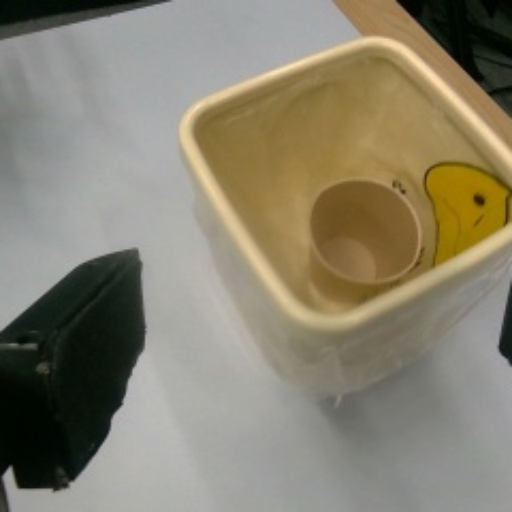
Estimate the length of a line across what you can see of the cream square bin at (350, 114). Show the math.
Real span ≈ 18.3 cm
Opposite edges: (291, 64), (437, 340)
Span in pixels = sqrt((437 - 291)^2 + (340 - 64)^2) = 312 px
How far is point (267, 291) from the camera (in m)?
0.21
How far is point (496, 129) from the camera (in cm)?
49.0
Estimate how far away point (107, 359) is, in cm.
7.8
